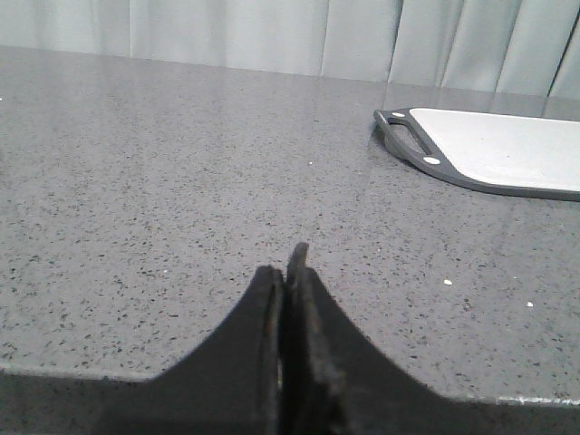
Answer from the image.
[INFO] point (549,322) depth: 23.1 cm
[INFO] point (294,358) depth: 9.1 cm
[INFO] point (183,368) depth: 6.9 cm
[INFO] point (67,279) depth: 22.6 cm
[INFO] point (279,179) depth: 35.9 cm
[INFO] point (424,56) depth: 73.6 cm
